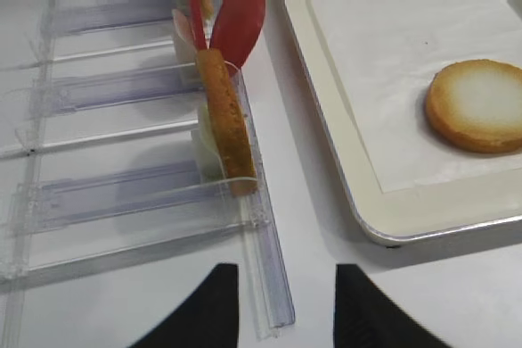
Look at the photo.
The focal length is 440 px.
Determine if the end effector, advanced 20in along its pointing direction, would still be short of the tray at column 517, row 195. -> Nope.
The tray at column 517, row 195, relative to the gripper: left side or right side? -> Right.
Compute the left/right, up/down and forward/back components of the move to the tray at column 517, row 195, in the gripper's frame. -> Right: 6.8in, down: 2.0in, forward: 7.9in.
